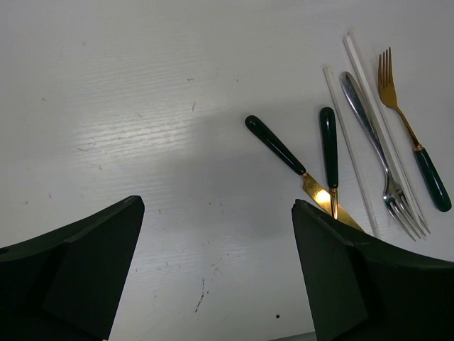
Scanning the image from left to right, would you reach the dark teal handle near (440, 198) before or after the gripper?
after
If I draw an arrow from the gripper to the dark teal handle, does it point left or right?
right
